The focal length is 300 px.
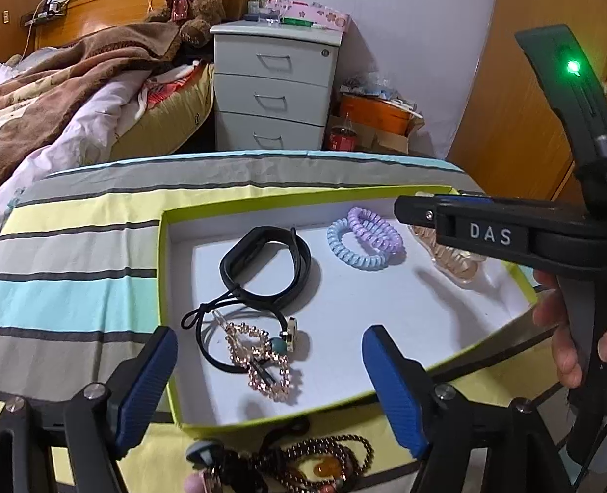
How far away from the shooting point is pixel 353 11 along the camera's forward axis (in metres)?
0.98

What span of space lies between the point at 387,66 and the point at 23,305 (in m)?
1.41

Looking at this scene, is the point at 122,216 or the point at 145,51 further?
the point at 145,51

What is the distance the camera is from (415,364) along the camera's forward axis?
8.8cm

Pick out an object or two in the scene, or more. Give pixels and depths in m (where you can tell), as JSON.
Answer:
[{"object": "striped cloth", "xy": [67, 256], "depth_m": 0.188}, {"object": "tray", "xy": [170, 305]}, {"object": "black wristband", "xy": [266, 263], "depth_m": 0.216}, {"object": "gold bead chain", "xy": [261, 361]}, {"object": "clear hair clip", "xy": [455, 263]}]

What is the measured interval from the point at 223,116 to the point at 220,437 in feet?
3.30

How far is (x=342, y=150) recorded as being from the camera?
106.7 cm

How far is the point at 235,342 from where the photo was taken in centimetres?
16.1

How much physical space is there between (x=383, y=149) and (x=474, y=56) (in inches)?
26.37

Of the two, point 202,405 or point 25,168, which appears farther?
point 25,168

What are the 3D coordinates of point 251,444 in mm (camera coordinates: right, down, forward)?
(-24, 103, 131)

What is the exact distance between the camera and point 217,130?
986mm

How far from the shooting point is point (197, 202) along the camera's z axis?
25.4 centimetres

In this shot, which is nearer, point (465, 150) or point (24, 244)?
point (24, 244)

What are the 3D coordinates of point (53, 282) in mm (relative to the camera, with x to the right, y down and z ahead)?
(-188, 28, 170)

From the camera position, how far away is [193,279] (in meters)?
0.20

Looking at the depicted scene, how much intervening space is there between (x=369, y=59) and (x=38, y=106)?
4.096 ft

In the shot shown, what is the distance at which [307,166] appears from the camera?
320mm
